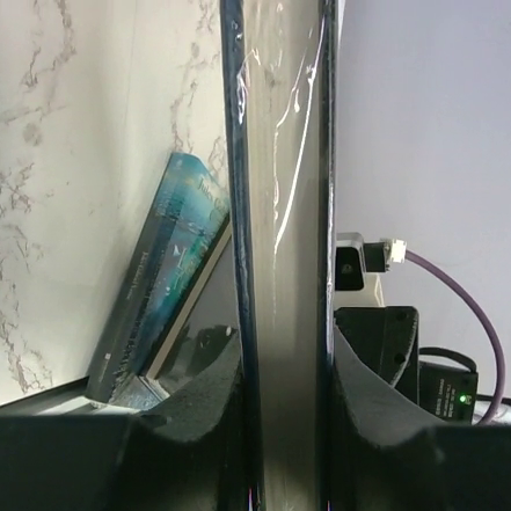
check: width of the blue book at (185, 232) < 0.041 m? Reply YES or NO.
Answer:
NO.
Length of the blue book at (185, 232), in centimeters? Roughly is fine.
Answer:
~19 cm.
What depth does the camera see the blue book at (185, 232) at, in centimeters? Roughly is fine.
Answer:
~39 cm.
